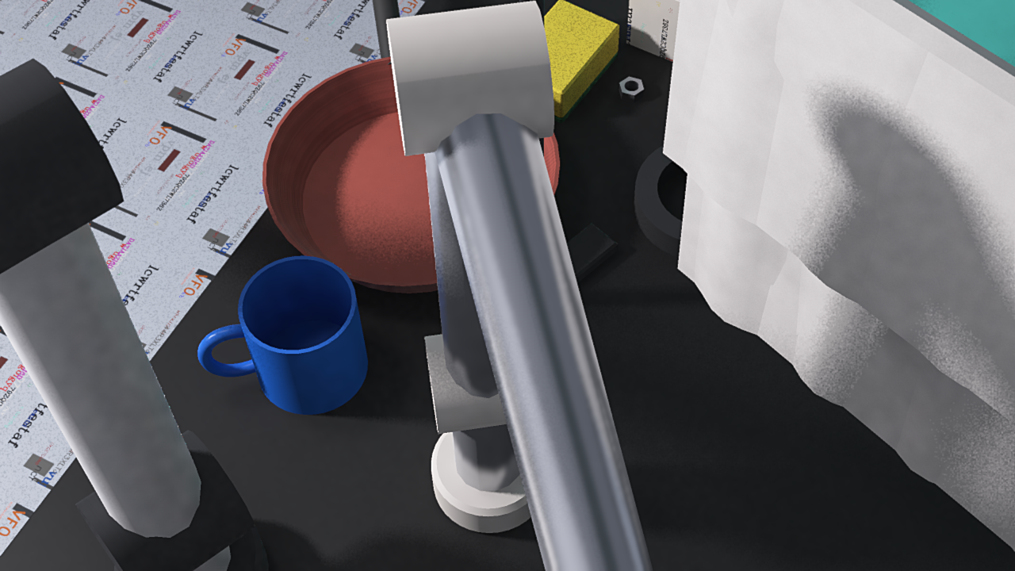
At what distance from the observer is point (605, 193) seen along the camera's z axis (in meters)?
1.199

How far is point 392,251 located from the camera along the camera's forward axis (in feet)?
3.822

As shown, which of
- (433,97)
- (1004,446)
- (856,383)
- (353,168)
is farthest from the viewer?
(353,168)

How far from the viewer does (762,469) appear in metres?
1.052

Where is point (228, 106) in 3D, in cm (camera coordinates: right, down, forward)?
(-40.8, -26.2, 211.0)

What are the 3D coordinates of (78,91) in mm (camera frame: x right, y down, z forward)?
(-635, -287, 2133)

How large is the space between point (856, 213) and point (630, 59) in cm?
57.6

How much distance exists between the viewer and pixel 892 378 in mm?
854

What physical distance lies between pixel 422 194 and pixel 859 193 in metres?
0.534

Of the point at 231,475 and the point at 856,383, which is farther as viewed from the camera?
the point at 231,475

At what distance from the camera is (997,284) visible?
68.7cm

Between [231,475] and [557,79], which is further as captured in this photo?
[557,79]

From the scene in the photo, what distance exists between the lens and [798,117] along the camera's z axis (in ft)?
2.388

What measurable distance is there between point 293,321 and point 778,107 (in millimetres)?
506

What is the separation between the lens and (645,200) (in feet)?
3.819

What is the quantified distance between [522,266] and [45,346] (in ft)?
0.817

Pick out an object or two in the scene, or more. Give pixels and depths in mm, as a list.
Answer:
- nut (631,85): 1261 mm

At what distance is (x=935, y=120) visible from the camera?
65.5cm
